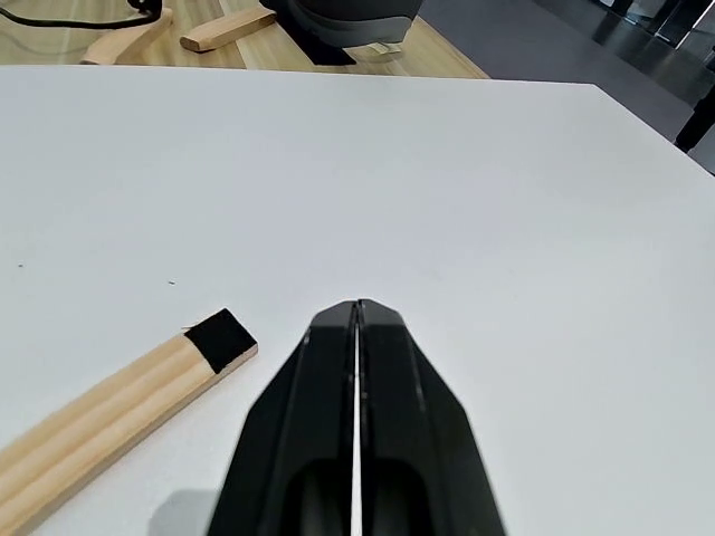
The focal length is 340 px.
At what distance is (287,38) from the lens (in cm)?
36.3

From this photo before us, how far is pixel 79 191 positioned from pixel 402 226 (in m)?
0.179

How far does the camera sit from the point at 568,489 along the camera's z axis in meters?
0.140

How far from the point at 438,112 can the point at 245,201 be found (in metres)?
0.212

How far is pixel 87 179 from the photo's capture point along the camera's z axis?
18.5 cm

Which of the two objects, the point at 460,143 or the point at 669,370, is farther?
the point at 460,143

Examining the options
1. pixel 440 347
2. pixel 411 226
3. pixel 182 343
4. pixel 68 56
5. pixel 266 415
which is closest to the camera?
pixel 266 415

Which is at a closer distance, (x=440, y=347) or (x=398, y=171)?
(x=440, y=347)

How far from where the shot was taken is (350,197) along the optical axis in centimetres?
22.0

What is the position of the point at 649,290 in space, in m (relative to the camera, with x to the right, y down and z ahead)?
(0.193, 0.002, 0.224)

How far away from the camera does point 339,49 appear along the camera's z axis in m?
0.369

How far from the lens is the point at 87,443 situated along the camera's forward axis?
11.0 cm

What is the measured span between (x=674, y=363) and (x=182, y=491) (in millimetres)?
252

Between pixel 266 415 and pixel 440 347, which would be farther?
pixel 440 347

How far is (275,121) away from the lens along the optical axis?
253mm

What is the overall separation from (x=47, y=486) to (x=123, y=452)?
0.069ft

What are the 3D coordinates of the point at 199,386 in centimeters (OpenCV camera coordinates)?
(-6.1, 3.8, 13.1)

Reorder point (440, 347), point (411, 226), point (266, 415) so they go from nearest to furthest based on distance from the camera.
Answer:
point (266, 415), point (440, 347), point (411, 226)

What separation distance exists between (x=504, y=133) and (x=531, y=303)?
0.632 ft

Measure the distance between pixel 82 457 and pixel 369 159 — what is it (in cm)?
22.7

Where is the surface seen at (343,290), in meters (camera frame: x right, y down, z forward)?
(-0.007, 0.002, 0.176)

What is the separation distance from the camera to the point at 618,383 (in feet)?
0.578

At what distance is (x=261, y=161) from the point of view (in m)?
0.223
